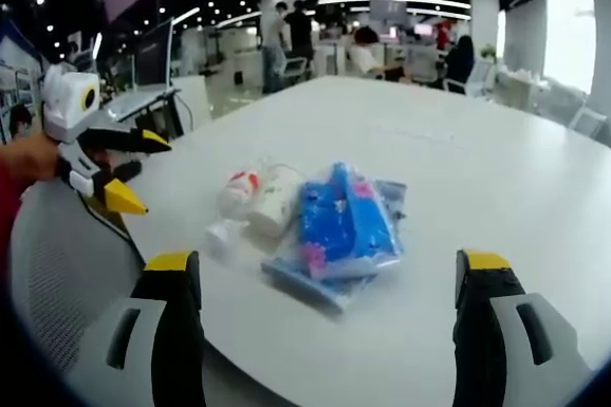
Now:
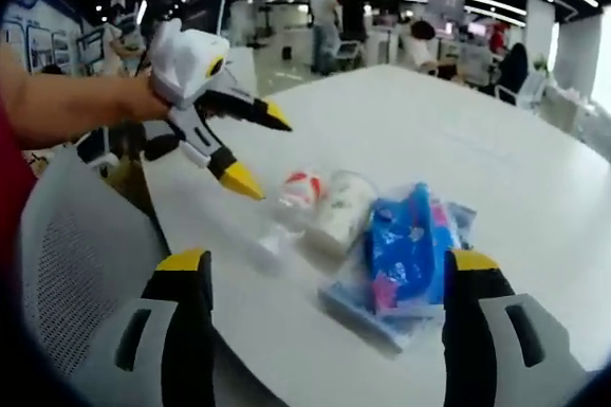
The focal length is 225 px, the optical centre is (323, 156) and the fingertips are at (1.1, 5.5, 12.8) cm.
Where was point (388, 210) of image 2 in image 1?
[315, 191]
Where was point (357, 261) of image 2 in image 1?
[295, 238]
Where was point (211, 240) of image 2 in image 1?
[174, 239]
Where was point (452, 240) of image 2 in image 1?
[378, 208]
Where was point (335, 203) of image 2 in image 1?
[267, 189]
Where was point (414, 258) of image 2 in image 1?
[342, 226]
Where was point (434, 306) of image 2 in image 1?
[360, 261]
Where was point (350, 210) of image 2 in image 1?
[280, 193]
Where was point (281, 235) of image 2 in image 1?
[229, 226]
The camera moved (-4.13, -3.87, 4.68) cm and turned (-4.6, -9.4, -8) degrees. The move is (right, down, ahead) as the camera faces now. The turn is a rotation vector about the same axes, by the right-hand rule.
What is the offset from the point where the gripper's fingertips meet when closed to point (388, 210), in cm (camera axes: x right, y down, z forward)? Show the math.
In image 1: (315, 191)
Lens distortion: too large to triangulate
Estimated depth ~ 24.0 cm
Right of the camera ~ 7.3 cm
Down from the camera ~ 6.2 cm
From the fingertips = (right, down, depth) - fingertips = (7.3, 6.2, 24.0) - (1.1, 5.5, 12.8) = (6.2, 0.7, 11.2) cm
Would the fingertips close on that exact spot? no
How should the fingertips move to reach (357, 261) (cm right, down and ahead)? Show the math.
In image 1: (295, 238)
Lens distortion: too large to triangulate
Estimated depth ~ 22.7 cm
Right of the camera ~ 3.8 cm
Down from the camera ~ 11.7 cm
From the fingertips = (right, down, depth) - fingertips = (3.8, 11.7, 22.7) - (1.1, 5.5, 12.8) = (2.7, 6.2, 9.9) cm
Would the fingertips close on that exact spot? no
